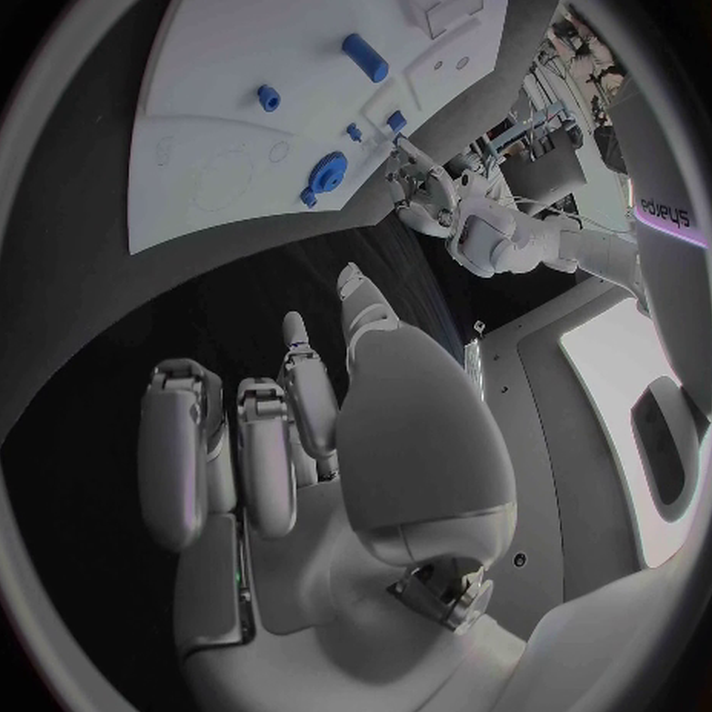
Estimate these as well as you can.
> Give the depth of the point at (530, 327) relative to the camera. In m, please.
About 2.30 meters
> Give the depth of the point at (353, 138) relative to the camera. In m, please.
About 0.20 meters
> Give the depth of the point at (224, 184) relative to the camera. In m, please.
About 0.15 meters
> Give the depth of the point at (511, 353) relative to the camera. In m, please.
About 2.26 meters
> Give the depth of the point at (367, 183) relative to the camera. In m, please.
About 0.39 meters
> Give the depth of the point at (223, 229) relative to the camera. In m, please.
About 0.20 meters
